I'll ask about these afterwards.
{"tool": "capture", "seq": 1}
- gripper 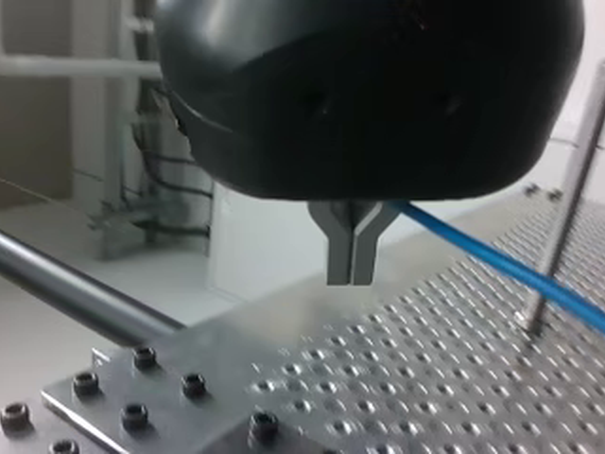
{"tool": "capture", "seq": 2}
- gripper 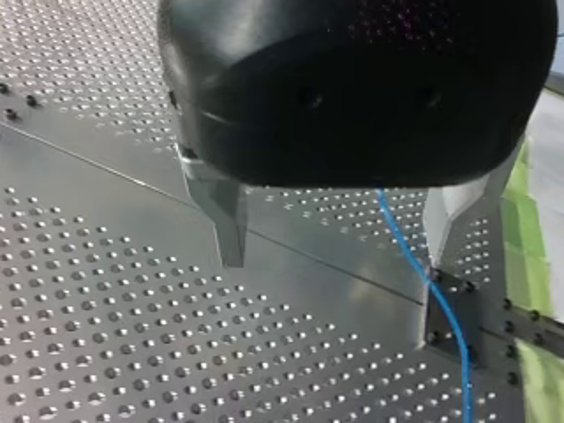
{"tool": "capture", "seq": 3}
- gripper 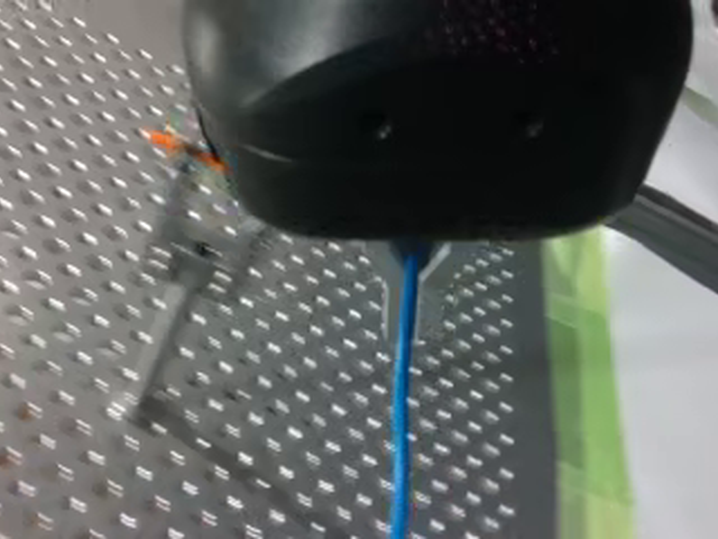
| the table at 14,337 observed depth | 1 ft |
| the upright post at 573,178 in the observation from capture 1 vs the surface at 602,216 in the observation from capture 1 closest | The upright post at 573,178 in the observation from capture 1 |
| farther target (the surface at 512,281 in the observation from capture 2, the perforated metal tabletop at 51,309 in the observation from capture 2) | The surface at 512,281 in the observation from capture 2 |
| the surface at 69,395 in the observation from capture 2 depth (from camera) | 1 ft |
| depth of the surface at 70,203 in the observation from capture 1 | 9 ft |
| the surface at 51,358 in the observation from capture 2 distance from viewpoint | 1 ft |
